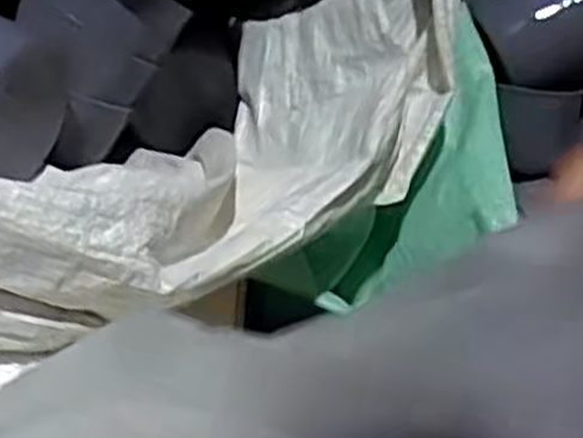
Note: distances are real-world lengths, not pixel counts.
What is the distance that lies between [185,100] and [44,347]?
0.289 meters

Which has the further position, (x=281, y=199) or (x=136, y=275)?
(x=281, y=199)

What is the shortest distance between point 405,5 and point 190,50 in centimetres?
16.5

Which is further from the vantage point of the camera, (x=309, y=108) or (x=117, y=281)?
(x=309, y=108)

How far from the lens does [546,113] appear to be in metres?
0.794

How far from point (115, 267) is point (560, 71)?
47.9 cm

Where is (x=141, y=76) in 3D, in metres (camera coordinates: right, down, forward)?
(-0.103, -0.098, 0.632)

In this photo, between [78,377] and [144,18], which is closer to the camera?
[78,377]

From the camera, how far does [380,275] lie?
643mm

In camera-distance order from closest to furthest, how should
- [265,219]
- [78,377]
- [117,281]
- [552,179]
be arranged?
[78,377] → [117,281] → [265,219] → [552,179]

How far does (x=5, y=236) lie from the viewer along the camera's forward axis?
40.1cm

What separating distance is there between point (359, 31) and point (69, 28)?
0.627 ft

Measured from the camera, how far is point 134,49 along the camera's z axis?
0.622 meters

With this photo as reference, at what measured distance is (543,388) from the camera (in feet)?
0.586

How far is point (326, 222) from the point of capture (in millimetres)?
518

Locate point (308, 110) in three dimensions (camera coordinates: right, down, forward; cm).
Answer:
(1.2, -7.6, 64.7)

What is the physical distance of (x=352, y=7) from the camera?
62.1cm

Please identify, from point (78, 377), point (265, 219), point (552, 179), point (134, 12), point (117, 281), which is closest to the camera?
point (78, 377)

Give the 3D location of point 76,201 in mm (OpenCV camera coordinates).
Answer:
(-96, -8, 412)

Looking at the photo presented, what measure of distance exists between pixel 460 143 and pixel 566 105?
208 mm

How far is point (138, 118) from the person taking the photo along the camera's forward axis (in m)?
0.708

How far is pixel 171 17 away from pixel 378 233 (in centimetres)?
21.2

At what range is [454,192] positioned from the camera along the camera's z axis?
1.998 feet
